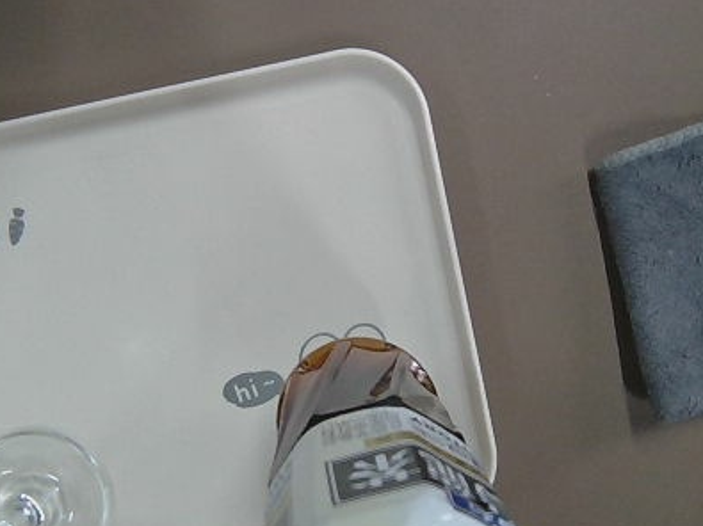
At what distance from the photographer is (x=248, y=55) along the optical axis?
37.3cm

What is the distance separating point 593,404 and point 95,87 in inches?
10.58

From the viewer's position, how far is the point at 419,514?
0.164 metres

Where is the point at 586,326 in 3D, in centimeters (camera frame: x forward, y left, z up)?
(37.5, -10.7, -2.9)

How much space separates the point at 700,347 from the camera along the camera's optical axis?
14.24 inches

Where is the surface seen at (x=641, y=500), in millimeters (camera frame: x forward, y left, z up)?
(377, -133, -109)

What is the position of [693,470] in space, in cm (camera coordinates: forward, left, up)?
(37.6, -15.7, -9.5)

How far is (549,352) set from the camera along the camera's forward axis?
1.232 feet

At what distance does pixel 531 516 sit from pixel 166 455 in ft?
0.560

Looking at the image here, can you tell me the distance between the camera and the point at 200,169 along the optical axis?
0.373 meters

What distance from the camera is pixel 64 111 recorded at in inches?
14.54

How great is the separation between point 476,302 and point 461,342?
0.019 meters

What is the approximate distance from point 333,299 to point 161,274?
80mm

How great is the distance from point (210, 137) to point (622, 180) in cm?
18.3

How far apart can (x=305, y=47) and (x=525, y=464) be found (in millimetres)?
216

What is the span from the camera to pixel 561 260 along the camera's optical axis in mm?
374

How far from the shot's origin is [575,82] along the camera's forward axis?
372mm

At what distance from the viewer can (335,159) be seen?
373 mm
